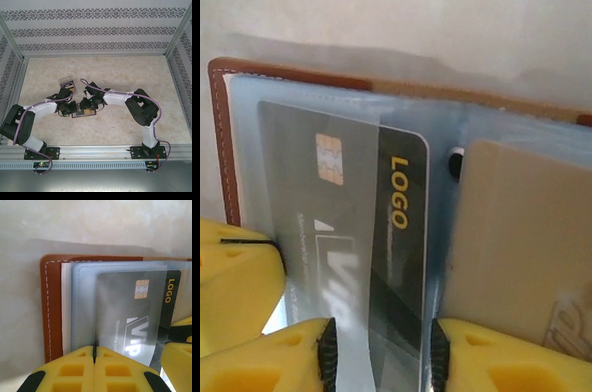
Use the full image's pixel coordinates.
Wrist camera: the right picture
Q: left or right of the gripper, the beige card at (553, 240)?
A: Right
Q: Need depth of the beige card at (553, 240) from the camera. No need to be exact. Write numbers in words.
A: Seven centimetres
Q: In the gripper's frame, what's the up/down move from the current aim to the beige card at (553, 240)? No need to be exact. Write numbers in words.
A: Up: three centimetres
